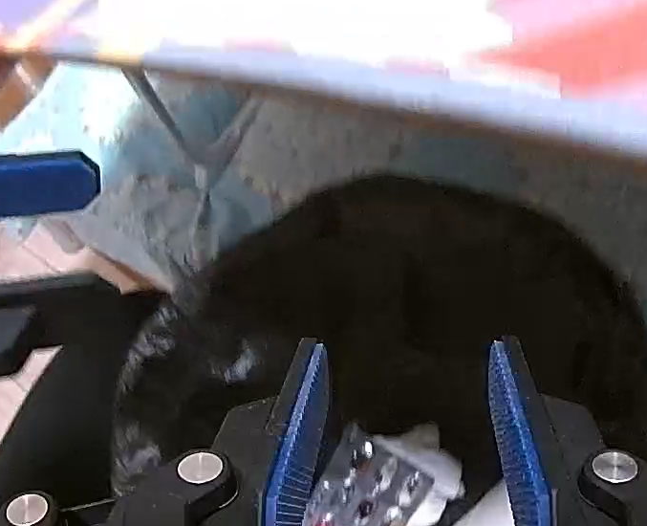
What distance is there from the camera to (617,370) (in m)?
0.185

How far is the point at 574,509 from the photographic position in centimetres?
7.1

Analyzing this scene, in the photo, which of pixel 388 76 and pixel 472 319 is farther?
pixel 472 319

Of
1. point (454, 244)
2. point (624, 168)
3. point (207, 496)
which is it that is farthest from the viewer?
point (454, 244)

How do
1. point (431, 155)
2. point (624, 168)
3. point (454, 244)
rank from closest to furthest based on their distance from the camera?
point (624, 168) → point (454, 244) → point (431, 155)

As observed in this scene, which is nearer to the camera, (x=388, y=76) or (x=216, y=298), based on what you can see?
(x=388, y=76)

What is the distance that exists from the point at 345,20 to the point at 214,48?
0.131 feet

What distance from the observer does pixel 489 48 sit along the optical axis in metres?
0.120

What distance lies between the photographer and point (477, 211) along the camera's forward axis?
0.216m

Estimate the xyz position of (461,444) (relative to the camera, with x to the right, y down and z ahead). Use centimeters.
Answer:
(7.9, 10.8, 33.1)

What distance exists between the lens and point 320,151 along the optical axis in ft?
1.621

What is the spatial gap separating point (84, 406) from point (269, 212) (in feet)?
0.725

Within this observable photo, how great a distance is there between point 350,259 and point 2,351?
0.168 metres

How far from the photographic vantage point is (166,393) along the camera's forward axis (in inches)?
10.70

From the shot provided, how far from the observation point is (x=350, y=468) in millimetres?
339

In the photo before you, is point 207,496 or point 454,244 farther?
point 454,244

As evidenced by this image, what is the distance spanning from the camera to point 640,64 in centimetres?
10.3

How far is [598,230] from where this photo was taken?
0.359 metres

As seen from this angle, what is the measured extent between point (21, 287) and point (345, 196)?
0.158 m

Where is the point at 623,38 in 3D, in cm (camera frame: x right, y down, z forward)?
(6.3, -4.8, 10.7)

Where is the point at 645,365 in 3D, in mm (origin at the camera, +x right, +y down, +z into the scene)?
(107, 37, 176)
